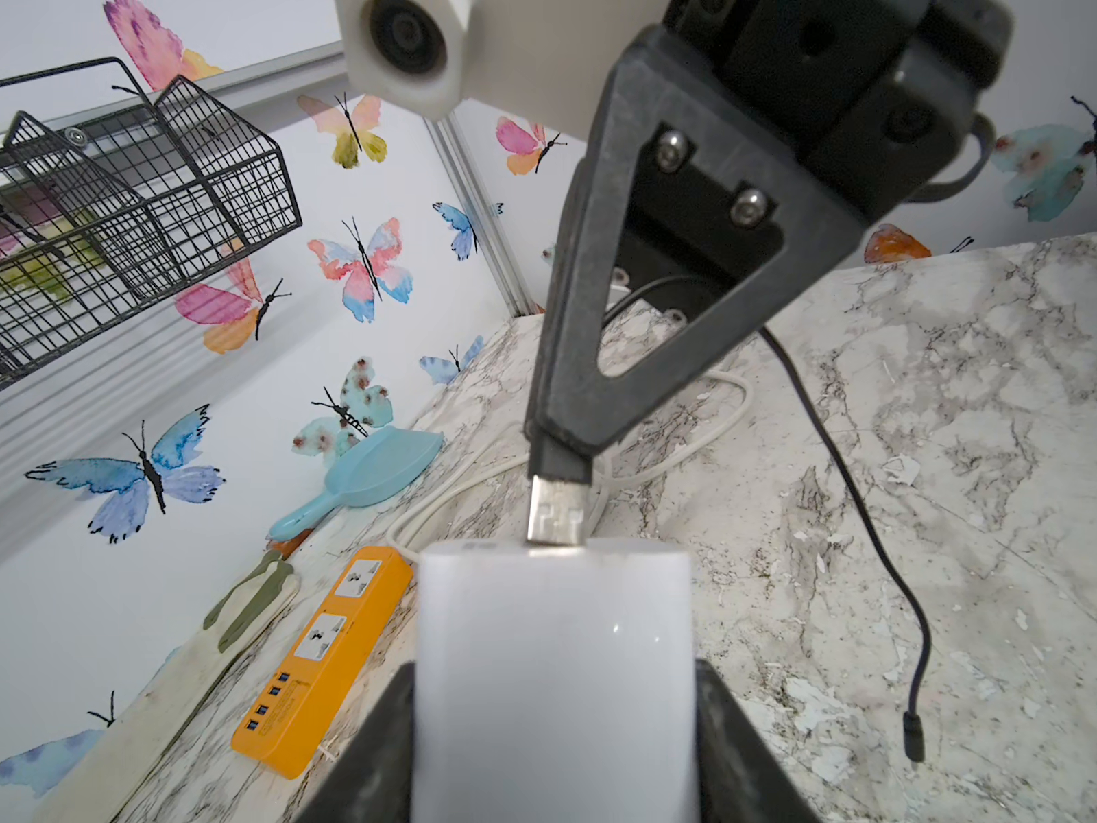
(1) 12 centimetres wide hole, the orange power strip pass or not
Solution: Yep
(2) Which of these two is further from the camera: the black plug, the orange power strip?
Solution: orange power strip
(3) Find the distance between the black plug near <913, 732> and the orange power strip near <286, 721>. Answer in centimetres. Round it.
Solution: 36
